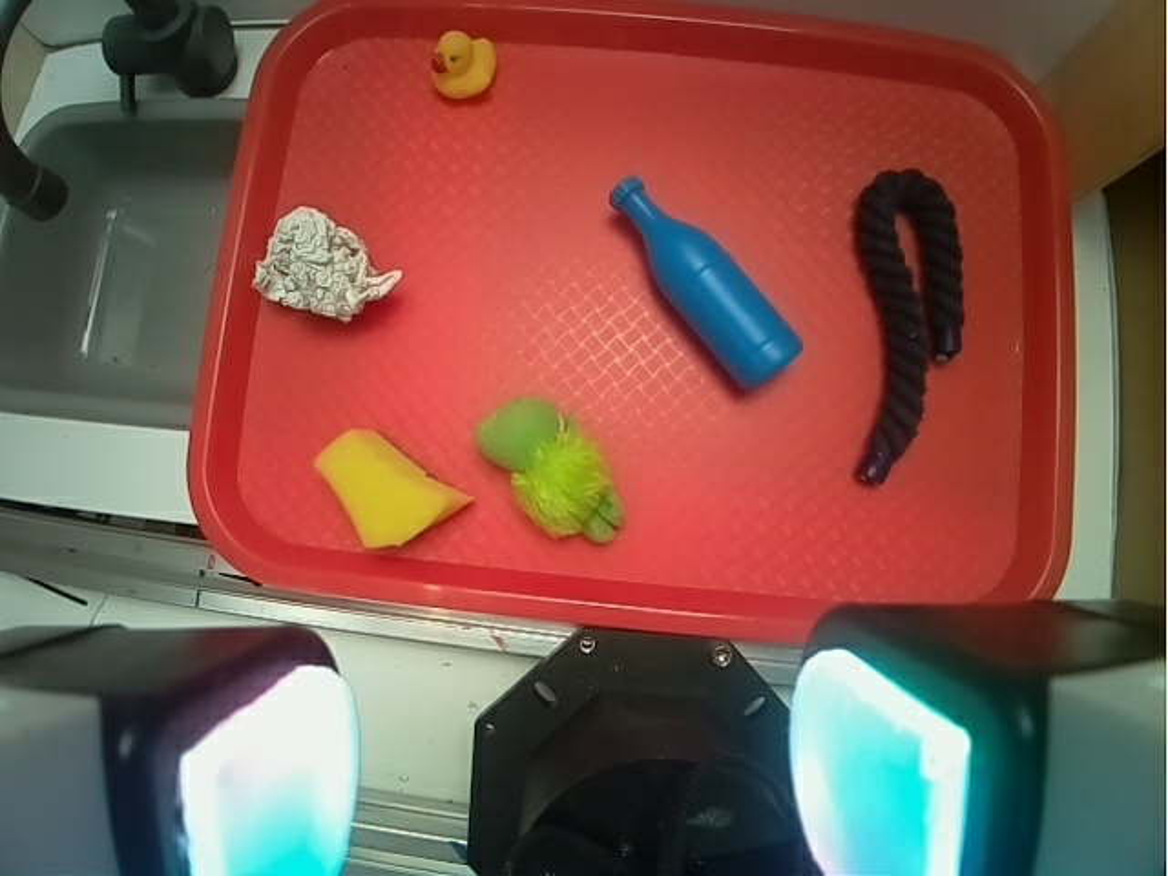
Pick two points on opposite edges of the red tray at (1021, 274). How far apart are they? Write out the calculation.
Physical size ≈ 42.0 cm
Edges: (217, 271), (1072, 357)
Size in pixels = √((1072 - 217)² + (357 - 271)²) = 859 px
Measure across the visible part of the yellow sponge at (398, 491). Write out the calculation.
Physical size ≈ 5.4 cm
Edges: (359, 429), (423, 531)
Size in pixels = √((423 - 359)² + (531 - 429)²) = 120 px
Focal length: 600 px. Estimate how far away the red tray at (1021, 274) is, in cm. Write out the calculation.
Depth = focal length · physical size / size in pixels = 600 · 42.0 / 859 = 29.3 cm
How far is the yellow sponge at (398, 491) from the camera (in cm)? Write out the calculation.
Depth = focal length · physical size / size in pixels = 600 · 5.4 / 120 = 27.0 cm
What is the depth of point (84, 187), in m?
0.33
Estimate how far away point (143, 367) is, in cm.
31.6
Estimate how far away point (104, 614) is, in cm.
29.9
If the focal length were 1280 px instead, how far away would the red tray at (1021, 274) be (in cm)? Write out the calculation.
Depth = focal length · physical size / size in pixels = 1280 · 42.0 / 859 = 62.6 cm
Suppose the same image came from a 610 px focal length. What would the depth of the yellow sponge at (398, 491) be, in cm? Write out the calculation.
Depth = focal length · physical size / size in pixels = 610 · 5.4 / 120 = 27.4 cm
